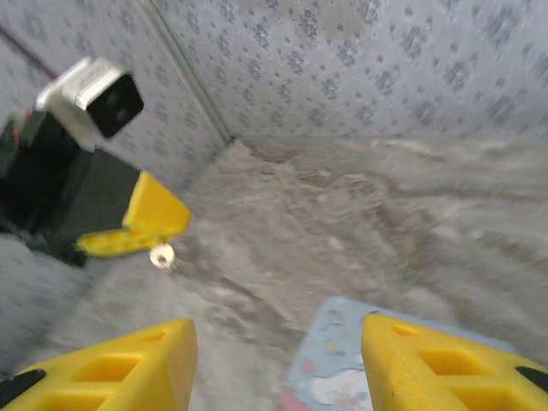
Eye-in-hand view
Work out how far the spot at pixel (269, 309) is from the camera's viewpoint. From the viewpoint of this photo, the spot at pixel (269, 309) is 476 mm away.
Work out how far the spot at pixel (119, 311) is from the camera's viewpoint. From the viewpoint of this photo, the spot at pixel (119, 311) is 603 mm away.
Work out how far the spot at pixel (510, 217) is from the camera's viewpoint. From the viewpoint of this photo, the spot at pixel (510, 217) is 424 mm away.
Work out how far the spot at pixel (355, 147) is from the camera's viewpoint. From the viewpoint of this photo, the spot at pixel (355, 147) is 664 mm away.
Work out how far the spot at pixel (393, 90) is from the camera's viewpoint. From the viewpoint of this photo, the spot at pixel (393, 90) is 559 mm away.
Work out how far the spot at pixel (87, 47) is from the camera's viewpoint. From the viewpoint of this photo, the spot at pixel (87, 47) is 671 mm away.
